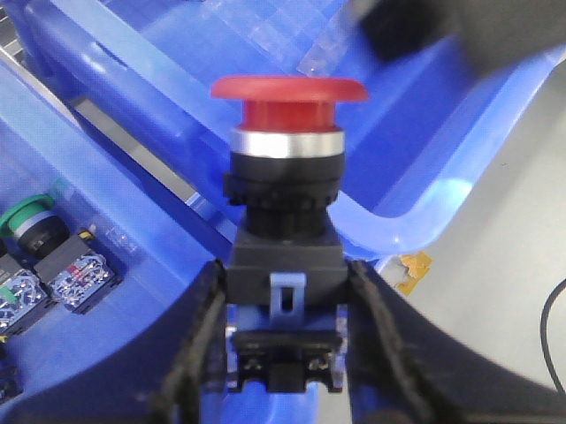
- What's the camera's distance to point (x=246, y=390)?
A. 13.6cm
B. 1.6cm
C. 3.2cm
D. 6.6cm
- A. 13.6cm
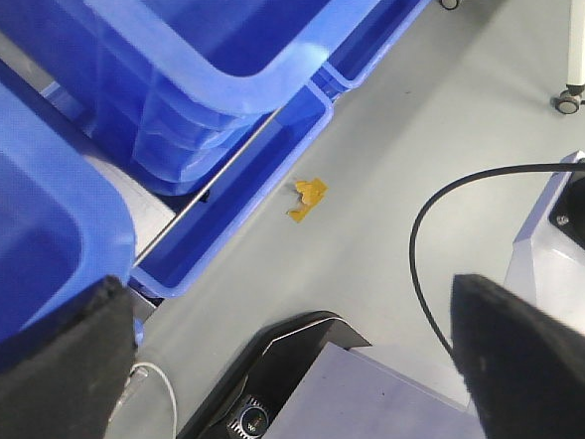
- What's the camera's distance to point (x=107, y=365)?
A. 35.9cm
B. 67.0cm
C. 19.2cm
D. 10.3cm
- D. 10.3cm
